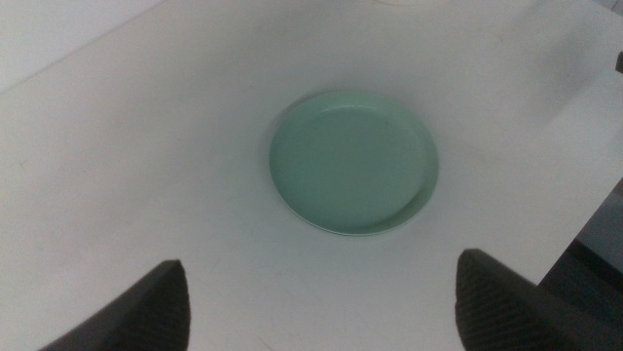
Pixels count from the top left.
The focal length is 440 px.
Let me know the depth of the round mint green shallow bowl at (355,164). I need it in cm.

49.8

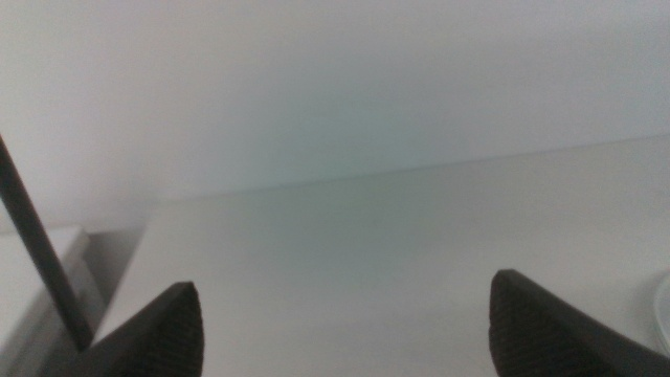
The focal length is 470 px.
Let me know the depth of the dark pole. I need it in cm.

36.4

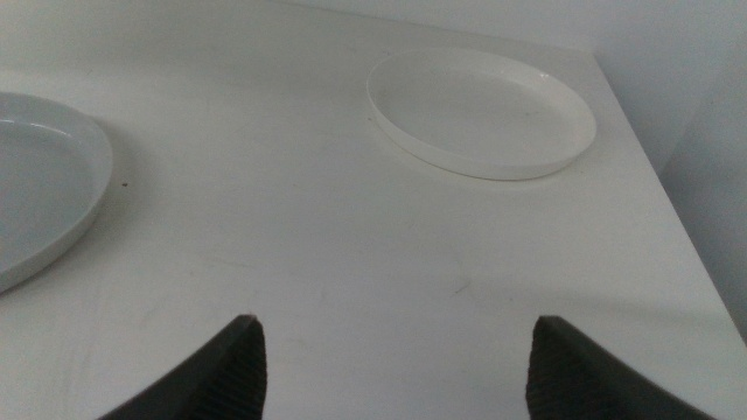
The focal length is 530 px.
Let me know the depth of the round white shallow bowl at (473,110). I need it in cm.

44.6

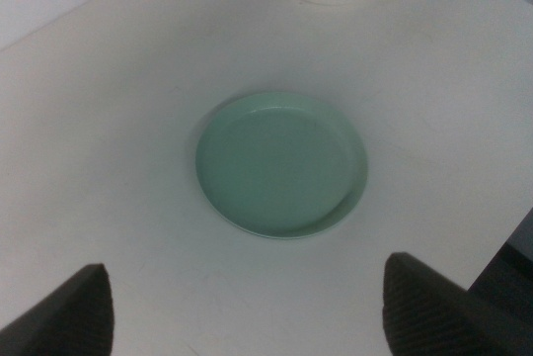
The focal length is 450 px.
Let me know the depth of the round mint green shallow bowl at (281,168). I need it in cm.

49.7

